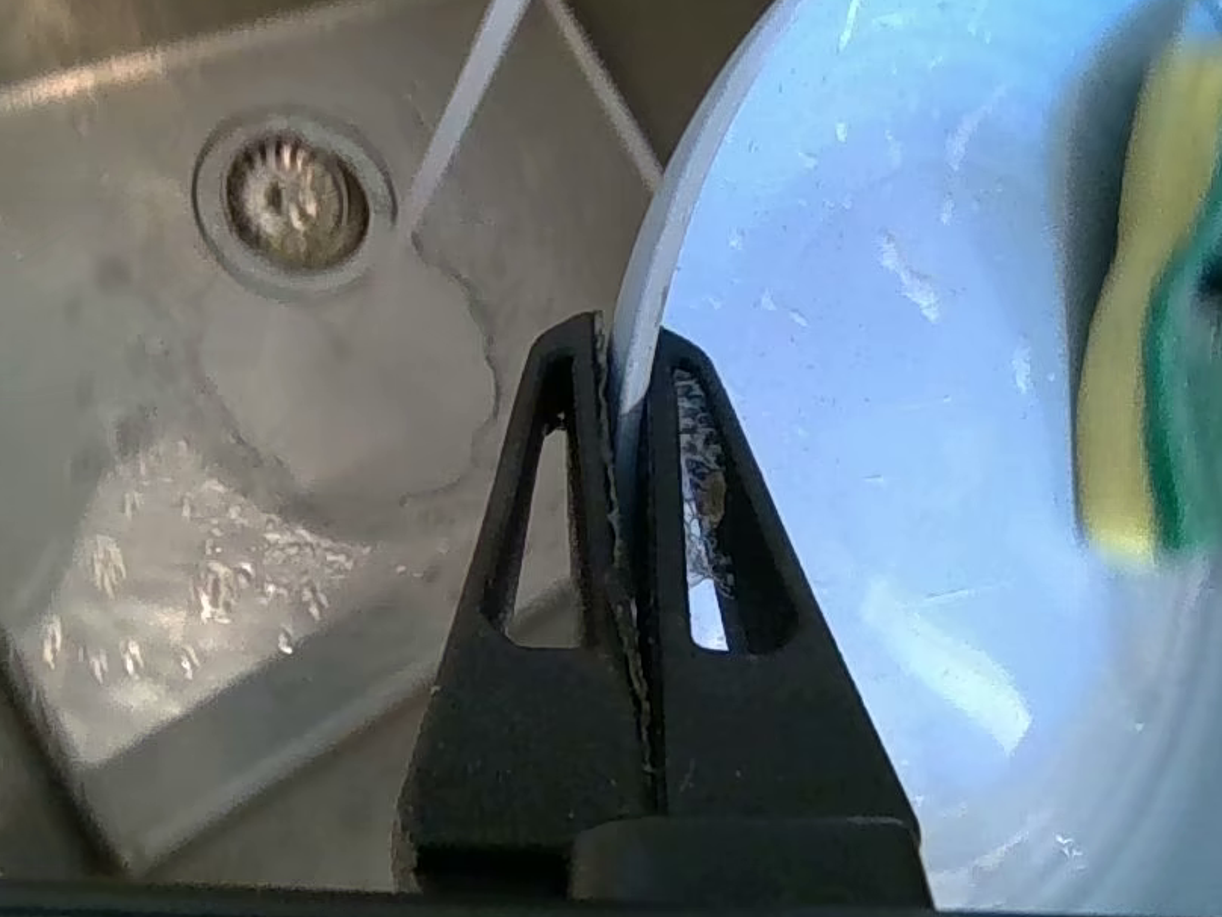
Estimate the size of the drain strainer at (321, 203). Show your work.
Real size ~ 10.9 cm
Edge pixels: (195, 203), (392, 203)
Apparent size = 392 - 195 = 197 px
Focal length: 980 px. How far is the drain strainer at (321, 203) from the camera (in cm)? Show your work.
Distance from the camera = focal length * real size / apparent size = 980 * 10.9 / 197 = 54.2 cm
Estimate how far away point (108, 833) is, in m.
0.435
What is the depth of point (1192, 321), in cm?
19.1
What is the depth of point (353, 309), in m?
0.545
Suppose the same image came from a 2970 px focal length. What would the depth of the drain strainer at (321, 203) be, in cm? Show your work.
Distance from the camera = focal length * real size / apparent size = 2970 * 10.9 / 197 = 164.3 cm
